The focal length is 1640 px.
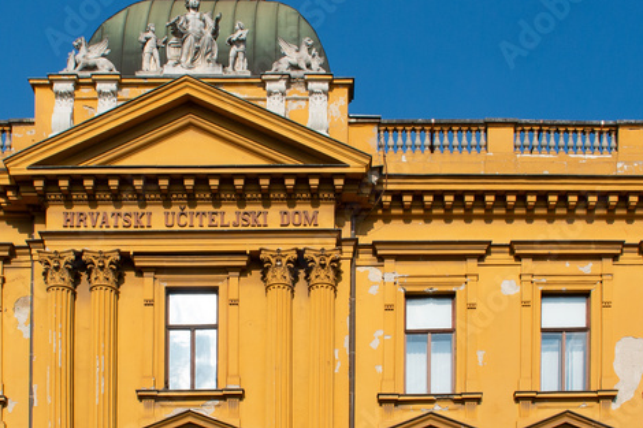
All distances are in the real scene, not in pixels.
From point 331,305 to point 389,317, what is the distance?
1.29 metres

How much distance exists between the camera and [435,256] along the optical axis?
32547 millimetres

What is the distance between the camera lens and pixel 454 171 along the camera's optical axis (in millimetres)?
32894

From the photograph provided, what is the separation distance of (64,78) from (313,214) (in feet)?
18.6

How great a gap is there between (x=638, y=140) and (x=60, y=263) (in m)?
11.8

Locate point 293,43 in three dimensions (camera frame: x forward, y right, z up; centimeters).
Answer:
(3479, -60, 362)

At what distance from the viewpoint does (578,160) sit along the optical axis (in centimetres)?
3336

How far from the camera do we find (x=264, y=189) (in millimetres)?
31724

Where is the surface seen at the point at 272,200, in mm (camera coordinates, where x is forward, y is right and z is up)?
(31840, -944, 266)

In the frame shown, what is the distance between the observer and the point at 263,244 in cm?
3168

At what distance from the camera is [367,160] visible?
3150 centimetres

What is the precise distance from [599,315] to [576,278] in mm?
852

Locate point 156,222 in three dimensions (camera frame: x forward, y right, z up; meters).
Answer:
(31.70, -3.20, -0.16)

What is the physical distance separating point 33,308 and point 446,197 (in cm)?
841

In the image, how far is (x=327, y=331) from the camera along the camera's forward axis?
31595mm

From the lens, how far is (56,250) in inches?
1239

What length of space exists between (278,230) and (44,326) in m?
4.94

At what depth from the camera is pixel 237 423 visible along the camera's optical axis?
31245mm
